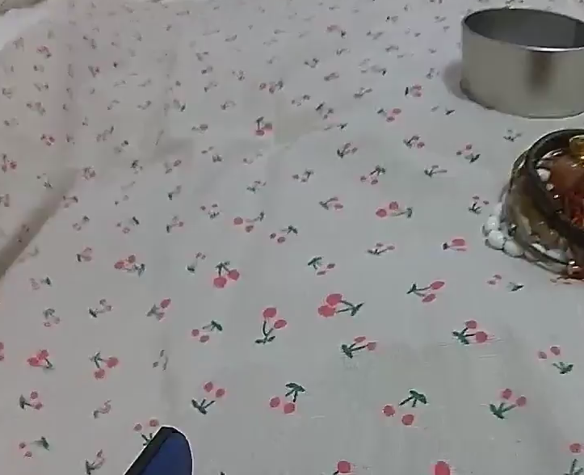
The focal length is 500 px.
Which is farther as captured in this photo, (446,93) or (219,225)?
(446,93)

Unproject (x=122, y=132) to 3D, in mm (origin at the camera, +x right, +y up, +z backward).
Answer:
(-143, 88, -393)

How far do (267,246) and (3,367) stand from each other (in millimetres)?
149

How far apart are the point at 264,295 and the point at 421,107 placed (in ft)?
0.573

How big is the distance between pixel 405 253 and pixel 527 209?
62mm

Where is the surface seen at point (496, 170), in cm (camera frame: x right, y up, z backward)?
(11.1, 3.9, -25.8)

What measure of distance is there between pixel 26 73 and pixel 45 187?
13.4 cm

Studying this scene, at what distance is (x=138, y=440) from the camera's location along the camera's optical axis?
172 millimetres

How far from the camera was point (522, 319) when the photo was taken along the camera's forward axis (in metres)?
0.170

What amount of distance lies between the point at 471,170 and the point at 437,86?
10.2cm

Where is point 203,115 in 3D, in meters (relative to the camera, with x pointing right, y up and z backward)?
(-0.068, 0.092, -0.366)

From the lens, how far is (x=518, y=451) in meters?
0.133

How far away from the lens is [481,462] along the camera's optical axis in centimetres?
13.4

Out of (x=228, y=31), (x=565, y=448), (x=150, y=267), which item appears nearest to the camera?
(x=565, y=448)

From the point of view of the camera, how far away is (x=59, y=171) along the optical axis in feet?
1.144

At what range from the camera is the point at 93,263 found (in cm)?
27.8

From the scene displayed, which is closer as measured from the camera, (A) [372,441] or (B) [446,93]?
(A) [372,441]

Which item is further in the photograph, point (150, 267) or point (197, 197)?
point (197, 197)

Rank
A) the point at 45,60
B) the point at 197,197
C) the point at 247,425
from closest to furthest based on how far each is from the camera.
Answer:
1. the point at 247,425
2. the point at 197,197
3. the point at 45,60

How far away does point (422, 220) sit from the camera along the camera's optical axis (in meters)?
0.247

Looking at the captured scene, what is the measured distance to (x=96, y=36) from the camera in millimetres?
494

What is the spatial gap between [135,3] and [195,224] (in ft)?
1.639

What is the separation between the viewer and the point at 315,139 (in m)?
0.314
